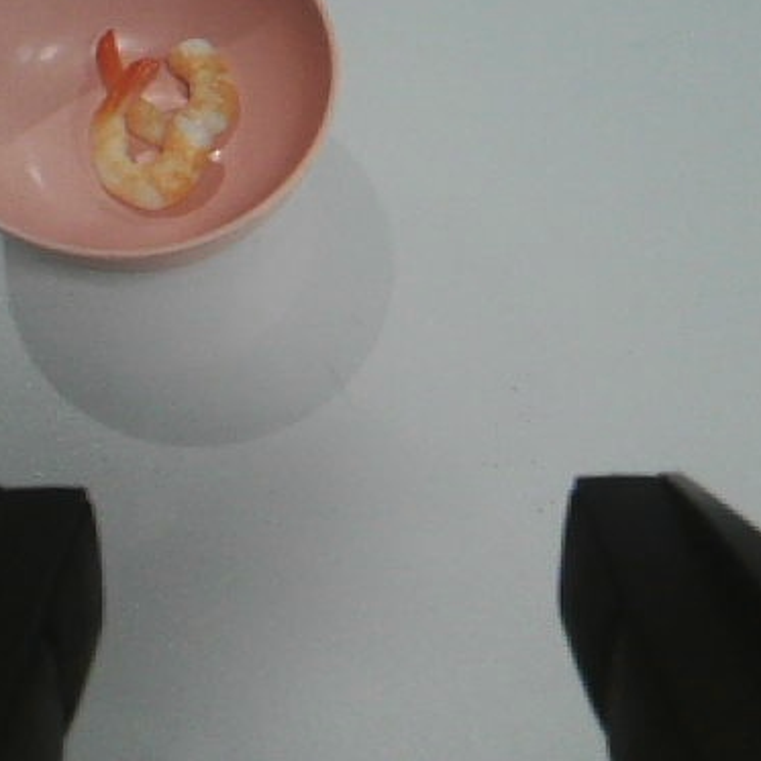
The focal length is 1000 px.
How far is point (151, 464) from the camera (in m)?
0.33
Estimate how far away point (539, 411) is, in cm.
34.7
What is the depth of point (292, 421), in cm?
34.0
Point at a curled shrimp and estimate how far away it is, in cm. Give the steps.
Position in the image: (184, 133)
Opposite edges: (92, 118), (229, 127)
Span in the image = sqrt((229 - 92)^2 + (127 - 118)^2) = 137 px
Real span ≈ 4.9 cm
Depth = focal length * real span / span in the image = 1000 * 4.9 / 137 = 35.8 cm
